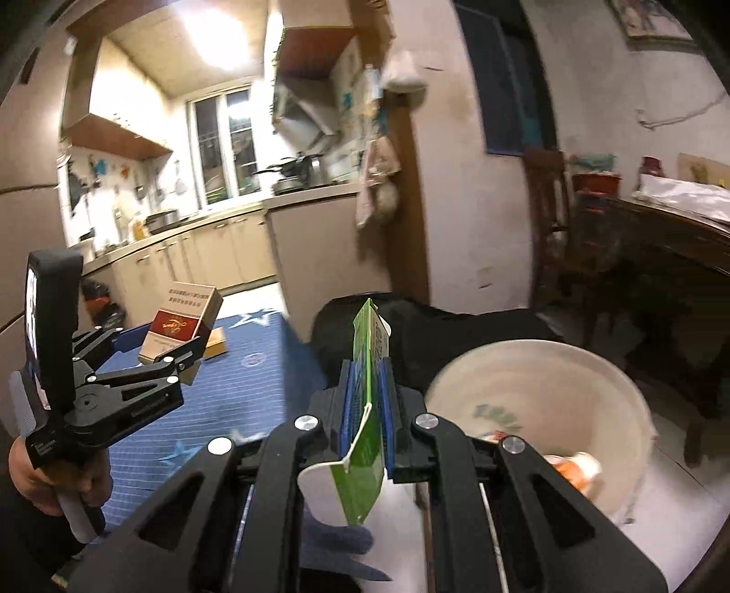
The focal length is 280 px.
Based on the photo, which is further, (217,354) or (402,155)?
(402,155)

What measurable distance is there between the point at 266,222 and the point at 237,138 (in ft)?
7.368

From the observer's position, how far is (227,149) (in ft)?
8.059

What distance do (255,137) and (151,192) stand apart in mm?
1291

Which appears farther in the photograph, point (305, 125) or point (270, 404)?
point (305, 125)

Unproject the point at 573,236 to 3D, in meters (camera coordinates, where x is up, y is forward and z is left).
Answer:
(0.368, 1.237, -1.156)

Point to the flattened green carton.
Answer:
[367,379]

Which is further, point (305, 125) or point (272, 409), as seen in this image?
point (305, 125)

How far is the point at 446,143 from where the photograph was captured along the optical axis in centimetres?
93.0

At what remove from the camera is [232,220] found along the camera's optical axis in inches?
91.09

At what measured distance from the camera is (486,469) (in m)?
0.063

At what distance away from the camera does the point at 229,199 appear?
2.665 meters

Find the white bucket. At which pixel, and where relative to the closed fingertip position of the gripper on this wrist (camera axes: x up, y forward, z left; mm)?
(548, 411), offset (-116, 177, -247)

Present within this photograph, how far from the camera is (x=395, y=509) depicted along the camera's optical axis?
1.977 ft

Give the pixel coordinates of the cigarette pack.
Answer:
(180, 326)

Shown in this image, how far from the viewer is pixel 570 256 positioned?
112.4 cm

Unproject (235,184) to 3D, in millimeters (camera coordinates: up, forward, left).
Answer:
(1288, 2642, 1473)

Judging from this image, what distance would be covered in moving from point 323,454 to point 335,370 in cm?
89.3

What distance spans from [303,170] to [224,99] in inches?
84.36

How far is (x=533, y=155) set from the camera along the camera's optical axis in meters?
1.047
